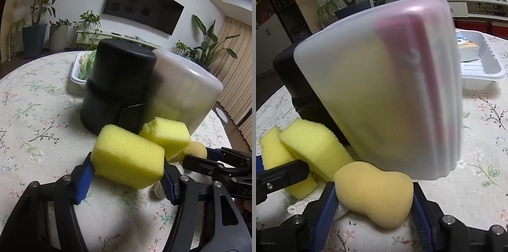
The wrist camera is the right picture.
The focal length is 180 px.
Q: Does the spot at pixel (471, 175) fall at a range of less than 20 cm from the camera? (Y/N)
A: Y
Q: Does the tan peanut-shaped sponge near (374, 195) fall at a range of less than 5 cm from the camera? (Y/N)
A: N
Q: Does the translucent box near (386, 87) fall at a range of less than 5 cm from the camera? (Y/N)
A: N
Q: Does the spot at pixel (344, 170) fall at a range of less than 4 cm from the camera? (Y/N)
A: N
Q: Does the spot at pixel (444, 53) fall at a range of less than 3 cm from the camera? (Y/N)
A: N
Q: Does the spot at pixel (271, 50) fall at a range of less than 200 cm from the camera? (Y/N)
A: N
